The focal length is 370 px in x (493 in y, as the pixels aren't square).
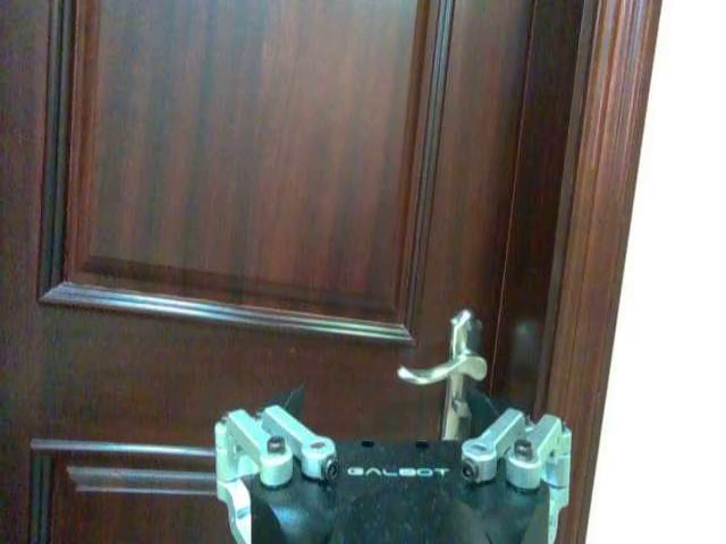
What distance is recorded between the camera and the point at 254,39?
0.437 metres

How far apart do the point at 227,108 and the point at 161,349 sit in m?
0.229

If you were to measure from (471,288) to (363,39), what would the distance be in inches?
11.03

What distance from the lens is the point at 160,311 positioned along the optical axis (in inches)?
17.02

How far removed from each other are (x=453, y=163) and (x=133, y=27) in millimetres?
397

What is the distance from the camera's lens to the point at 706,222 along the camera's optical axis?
1.490 feet

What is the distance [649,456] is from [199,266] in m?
0.589

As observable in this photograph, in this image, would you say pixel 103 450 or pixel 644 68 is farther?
pixel 103 450

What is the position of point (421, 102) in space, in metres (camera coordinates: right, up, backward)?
(0.067, 0.169, -0.477)

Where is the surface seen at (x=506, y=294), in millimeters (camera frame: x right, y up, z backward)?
(183, -17, -494)

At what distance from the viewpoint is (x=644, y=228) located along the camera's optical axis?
0.440 meters

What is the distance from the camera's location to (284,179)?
455 millimetres

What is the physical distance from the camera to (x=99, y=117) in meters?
0.413

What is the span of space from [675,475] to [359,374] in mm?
420

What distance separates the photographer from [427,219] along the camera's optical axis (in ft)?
1.605

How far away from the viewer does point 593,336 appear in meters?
0.411

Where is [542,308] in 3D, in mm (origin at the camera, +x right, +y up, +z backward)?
(203, -28, -434)

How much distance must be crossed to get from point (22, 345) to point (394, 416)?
0.439 metres

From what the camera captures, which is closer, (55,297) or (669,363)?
(55,297)

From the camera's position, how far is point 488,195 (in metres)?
0.501

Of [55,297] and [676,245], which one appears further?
[676,245]
